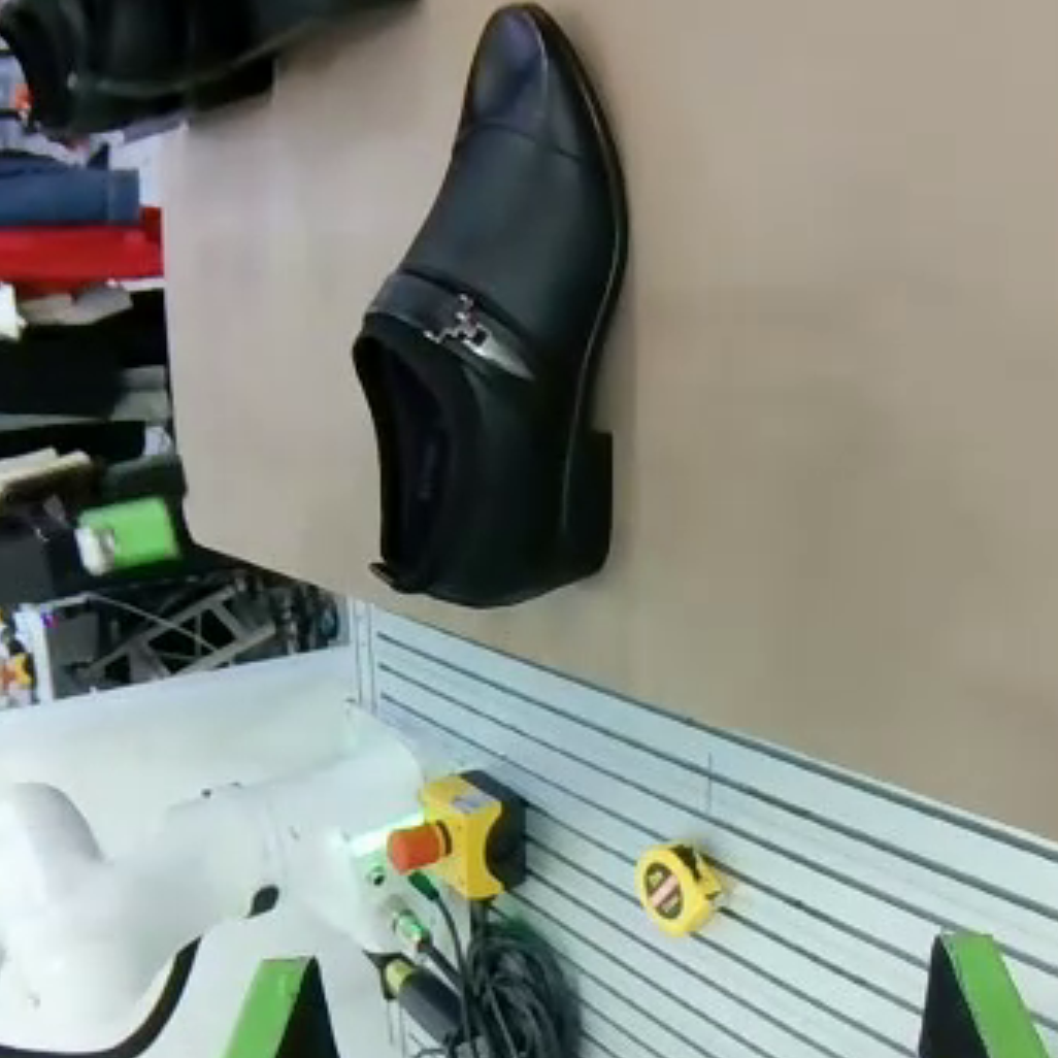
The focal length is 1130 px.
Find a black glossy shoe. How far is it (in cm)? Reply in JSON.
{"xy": [481, 332], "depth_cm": 44.6}
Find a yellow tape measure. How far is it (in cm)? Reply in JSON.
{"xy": [682, 889], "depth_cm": 71.2}
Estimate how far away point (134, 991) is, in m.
0.816
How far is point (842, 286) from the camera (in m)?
0.378
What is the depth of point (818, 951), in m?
0.650
